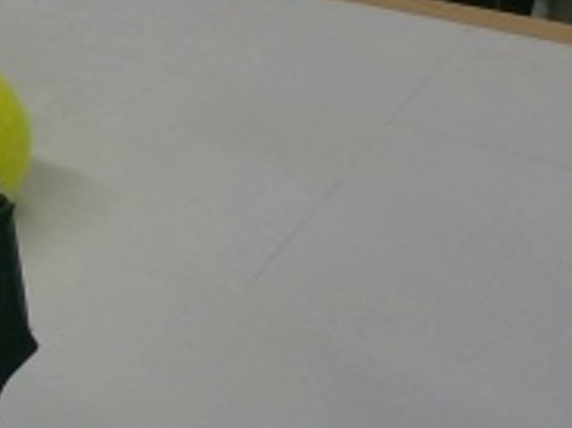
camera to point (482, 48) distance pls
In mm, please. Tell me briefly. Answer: Point (482, 48) lies at roughly 398 mm from the camera.
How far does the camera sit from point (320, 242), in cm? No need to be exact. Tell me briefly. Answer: The distance from the camera to point (320, 242) is 25 cm.
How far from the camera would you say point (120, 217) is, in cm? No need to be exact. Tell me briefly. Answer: The camera sees point (120, 217) at a depth of 26 cm.
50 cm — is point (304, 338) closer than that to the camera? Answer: Yes.
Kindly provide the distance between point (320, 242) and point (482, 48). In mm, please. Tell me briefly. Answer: The distance of point (320, 242) from point (482, 48) is about 213 mm.
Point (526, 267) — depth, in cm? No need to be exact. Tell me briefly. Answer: Looking through the camera, point (526, 267) is about 24 cm away.
